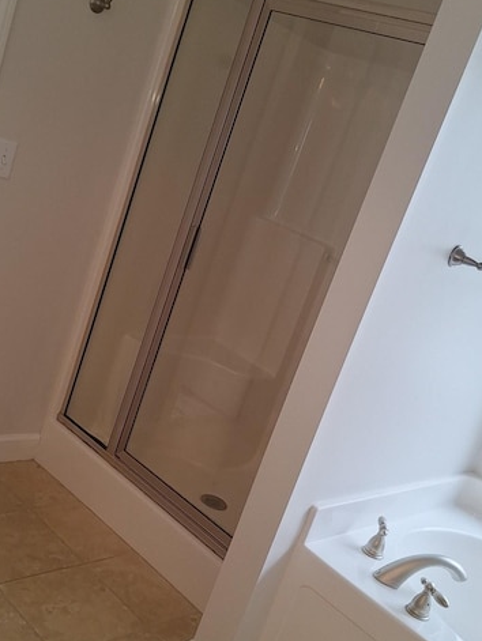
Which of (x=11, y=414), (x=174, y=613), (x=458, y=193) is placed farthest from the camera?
(x=11, y=414)

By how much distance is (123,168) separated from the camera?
8.63 feet

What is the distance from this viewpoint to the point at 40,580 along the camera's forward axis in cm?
217

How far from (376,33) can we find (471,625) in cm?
173

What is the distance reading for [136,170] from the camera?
2.61 m

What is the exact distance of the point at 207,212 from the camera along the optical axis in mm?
2529

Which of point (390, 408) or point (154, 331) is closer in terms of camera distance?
point (390, 408)

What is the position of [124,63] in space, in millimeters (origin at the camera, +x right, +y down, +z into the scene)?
(-374, -824, 2485)

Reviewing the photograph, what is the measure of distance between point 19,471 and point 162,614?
2.69 ft

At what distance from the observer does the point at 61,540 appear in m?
2.40

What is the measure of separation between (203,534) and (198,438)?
36 cm

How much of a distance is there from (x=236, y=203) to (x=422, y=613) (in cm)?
140

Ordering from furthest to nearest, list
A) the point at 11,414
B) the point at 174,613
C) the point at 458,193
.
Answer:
the point at 11,414 > the point at 174,613 > the point at 458,193

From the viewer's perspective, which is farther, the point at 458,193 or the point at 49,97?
the point at 49,97

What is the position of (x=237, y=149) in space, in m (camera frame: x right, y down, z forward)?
(-0.01, -0.55, 2.50)

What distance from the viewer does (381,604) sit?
69.0 inches

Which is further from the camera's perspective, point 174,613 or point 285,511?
point 174,613

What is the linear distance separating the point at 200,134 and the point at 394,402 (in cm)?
111

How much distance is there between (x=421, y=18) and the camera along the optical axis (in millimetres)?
2088

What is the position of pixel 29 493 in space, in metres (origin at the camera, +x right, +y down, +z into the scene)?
(-0.72, 0.59, 2.60)

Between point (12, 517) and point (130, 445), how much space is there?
0.45 meters

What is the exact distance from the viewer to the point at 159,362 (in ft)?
8.63

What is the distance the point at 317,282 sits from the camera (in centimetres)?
246
